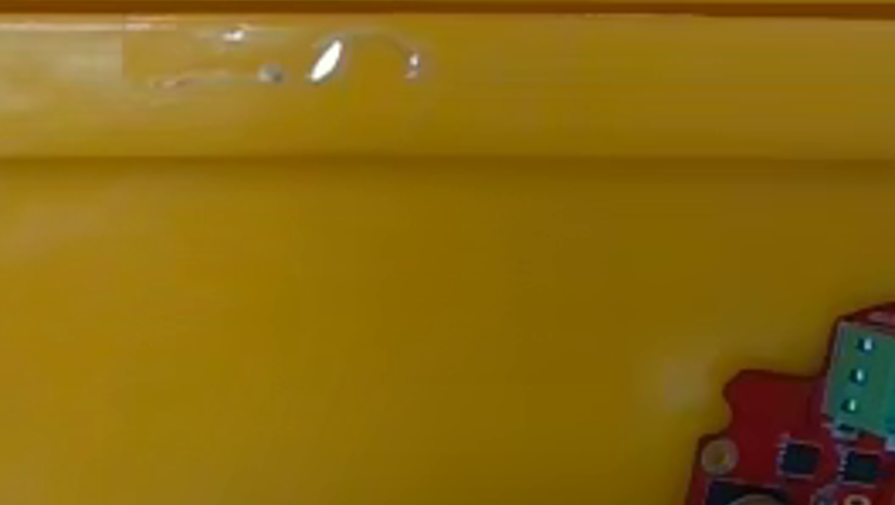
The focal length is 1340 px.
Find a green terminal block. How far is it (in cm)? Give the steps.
Pixel: (866, 381)
Edge pixels: (866, 433), (888, 337)
Size in pixels = sqrt((888 - 866)^2 + (433 - 337)^2) = 98 px
True size: about 1.6 cm
Depth = focal length * true size / size in pixels = 1340 * 1.6 / 98 = 21.9 cm
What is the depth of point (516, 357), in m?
0.219
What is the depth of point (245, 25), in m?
0.138
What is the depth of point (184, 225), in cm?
21.0
